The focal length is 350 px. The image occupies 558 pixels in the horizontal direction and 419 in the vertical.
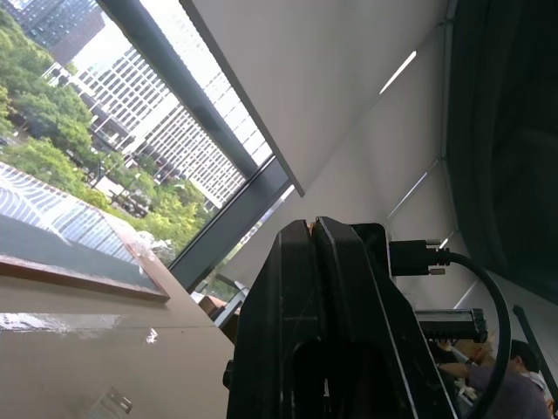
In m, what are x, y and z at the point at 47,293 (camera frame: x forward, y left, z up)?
(0.373, 0.257, -0.094)

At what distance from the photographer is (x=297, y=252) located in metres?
0.075

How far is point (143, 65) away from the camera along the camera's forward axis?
128.7cm

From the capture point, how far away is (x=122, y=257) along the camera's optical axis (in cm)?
61.6

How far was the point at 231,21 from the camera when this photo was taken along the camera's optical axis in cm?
90.2

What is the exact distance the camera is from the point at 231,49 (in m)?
0.939

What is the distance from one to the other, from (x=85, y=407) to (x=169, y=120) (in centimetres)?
133.5

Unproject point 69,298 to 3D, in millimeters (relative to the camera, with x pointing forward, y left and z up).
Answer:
(402, 250, -106)

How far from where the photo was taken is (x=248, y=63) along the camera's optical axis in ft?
3.246

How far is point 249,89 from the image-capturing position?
3.402 ft

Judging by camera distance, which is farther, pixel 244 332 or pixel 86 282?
pixel 86 282

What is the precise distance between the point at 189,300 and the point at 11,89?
91.3cm

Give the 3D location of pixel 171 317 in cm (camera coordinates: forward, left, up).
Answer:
(61.2, 19.4, -19.4)

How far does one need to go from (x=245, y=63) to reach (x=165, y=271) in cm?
61.7

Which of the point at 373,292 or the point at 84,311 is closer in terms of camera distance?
the point at 373,292

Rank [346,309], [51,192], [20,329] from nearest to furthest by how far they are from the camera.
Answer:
1. [346,309]
2. [20,329]
3. [51,192]

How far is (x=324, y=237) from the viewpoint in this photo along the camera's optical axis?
0.264ft

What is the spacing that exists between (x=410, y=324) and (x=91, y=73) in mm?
1420

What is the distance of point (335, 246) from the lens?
2.93 inches

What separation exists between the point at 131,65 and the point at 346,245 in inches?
56.06

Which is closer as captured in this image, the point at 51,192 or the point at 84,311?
the point at 84,311

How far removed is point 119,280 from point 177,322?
148 millimetres

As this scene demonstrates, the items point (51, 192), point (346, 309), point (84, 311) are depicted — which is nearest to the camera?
point (346, 309)
